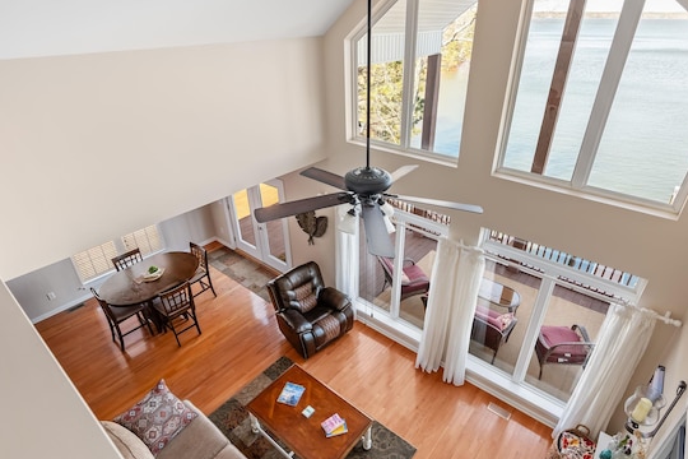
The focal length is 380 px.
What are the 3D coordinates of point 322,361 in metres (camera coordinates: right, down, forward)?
(-0.29, 1.87, 5.40)

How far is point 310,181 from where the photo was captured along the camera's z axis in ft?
19.0

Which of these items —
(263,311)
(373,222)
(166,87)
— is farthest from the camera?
(263,311)

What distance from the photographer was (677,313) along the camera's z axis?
10.5 ft

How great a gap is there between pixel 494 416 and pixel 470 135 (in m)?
3.37

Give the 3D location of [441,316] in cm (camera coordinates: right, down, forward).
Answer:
(123, 110, 475)

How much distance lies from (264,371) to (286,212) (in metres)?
3.61

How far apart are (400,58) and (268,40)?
4.85ft

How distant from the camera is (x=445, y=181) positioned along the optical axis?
13.9ft

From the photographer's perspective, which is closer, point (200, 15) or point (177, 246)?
point (200, 15)

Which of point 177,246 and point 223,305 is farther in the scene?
point 177,246

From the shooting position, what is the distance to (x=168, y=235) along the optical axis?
7775 millimetres

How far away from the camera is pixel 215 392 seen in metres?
5.01

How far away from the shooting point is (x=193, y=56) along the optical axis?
3.62 meters

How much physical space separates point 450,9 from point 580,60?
1.38 metres

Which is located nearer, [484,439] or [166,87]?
[166,87]

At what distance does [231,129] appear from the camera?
4.12 m

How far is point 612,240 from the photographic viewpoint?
3311 millimetres

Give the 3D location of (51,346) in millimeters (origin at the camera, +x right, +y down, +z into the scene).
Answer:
(-4453, 1781, 5959)

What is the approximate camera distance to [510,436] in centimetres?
435

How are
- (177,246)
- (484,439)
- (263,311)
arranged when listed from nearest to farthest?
(484,439) < (263,311) < (177,246)

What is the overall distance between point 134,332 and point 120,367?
70 cm

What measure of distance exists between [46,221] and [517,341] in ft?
17.0
